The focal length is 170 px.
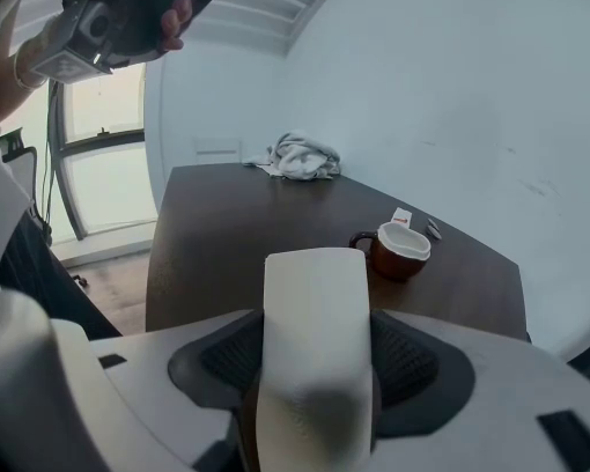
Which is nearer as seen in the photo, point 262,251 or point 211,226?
point 262,251

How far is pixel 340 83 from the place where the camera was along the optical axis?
0.793m

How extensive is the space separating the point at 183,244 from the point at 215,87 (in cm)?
152.9

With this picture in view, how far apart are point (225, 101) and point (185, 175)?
3.363 ft

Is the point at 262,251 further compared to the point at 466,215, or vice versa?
the point at 466,215

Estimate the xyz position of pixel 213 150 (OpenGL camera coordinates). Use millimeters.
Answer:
(-720, 720, -1357)

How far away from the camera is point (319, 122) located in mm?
1013

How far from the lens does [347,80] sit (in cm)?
74.6

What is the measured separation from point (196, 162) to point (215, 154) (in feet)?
0.599

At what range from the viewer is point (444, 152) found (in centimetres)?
47.9

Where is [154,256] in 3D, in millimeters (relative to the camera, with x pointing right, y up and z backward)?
(-247, -39, -269)

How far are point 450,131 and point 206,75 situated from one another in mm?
1690

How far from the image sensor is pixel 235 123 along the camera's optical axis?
4.384ft

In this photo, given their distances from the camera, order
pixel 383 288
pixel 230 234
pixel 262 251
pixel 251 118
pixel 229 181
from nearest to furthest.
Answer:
pixel 383 288 < pixel 262 251 < pixel 230 234 < pixel 229 181 < pixel 251 118

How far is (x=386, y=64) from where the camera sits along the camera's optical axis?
0.536 m

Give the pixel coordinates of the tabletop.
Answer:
(221, 226)

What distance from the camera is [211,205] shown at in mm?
454

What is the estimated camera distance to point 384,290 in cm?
26.2
